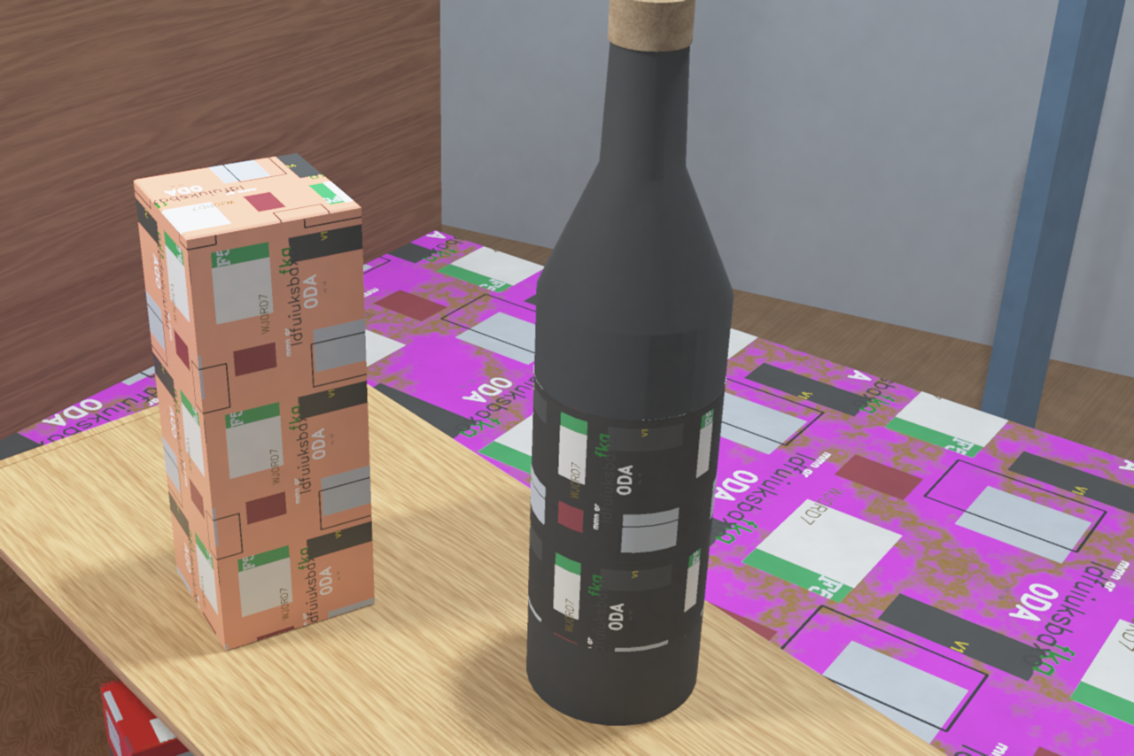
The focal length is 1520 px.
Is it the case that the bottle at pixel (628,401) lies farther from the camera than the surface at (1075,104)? No
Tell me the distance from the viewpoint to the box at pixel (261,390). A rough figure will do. Looks like 0.6 m.
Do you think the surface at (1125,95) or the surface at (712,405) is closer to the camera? The closer one is the surface at (712,405).
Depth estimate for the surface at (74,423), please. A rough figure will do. 1.4 m, roughly.
